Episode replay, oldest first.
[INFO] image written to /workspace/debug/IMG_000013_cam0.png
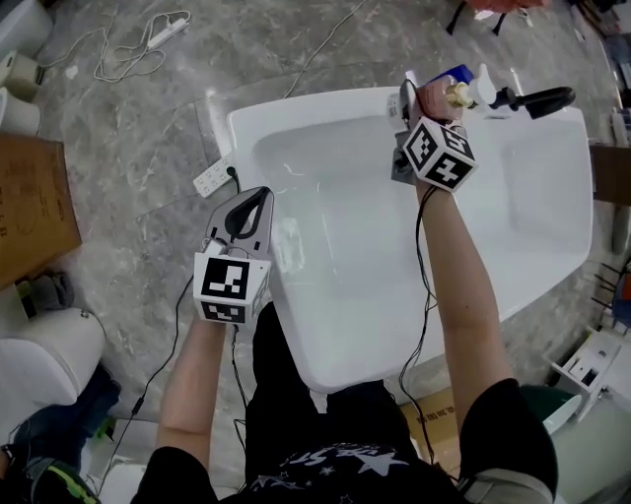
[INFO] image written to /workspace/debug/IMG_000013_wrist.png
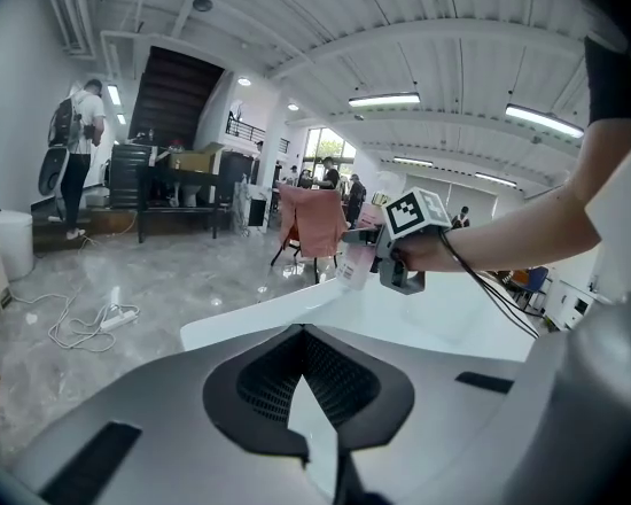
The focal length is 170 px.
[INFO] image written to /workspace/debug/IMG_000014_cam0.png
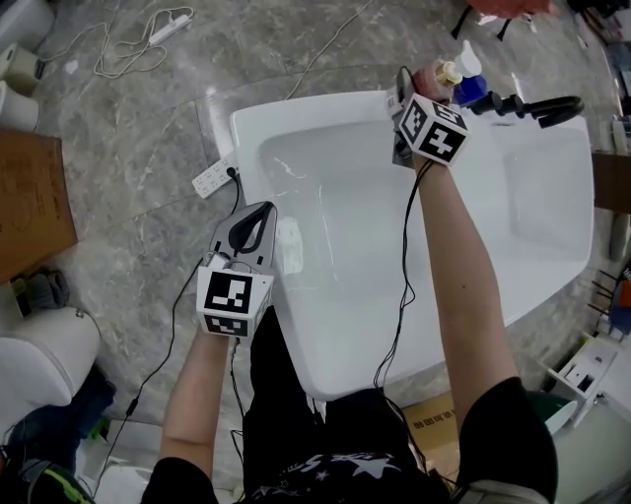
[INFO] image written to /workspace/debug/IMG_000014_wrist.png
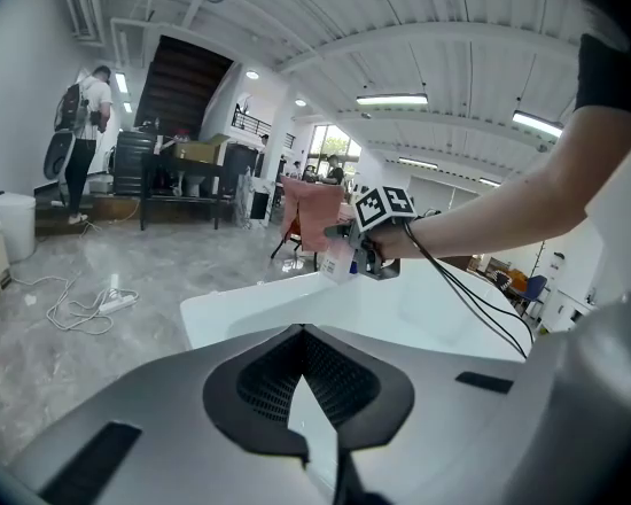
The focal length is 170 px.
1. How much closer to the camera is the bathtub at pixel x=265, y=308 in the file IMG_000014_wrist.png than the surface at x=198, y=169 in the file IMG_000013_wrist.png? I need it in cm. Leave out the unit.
172.3
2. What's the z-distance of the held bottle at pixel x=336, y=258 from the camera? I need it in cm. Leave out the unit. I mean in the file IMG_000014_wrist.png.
41.5
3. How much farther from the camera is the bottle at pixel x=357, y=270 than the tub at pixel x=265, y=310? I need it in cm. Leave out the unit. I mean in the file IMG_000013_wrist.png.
6.0
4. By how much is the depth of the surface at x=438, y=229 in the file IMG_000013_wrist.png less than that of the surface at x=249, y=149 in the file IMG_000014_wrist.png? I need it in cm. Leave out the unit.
236.1
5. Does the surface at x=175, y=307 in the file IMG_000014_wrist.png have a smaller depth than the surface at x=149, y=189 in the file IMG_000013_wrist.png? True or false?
true
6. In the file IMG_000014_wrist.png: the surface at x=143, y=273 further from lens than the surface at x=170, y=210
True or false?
false
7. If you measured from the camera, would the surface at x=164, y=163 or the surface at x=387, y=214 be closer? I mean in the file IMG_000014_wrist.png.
surface at x=387, y=214
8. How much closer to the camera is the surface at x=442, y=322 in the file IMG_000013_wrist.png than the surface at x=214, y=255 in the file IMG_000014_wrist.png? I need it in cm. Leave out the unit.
46.8
